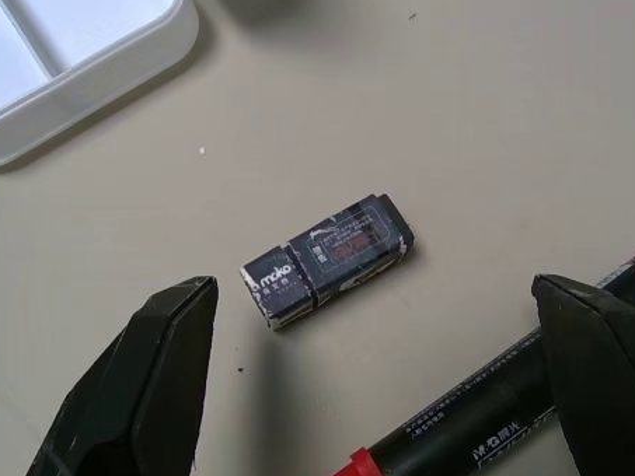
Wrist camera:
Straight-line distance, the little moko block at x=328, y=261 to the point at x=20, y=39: 0.119 metres.
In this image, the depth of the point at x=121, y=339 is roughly 0.093 metres.
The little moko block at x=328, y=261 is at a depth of 0.138 metres.
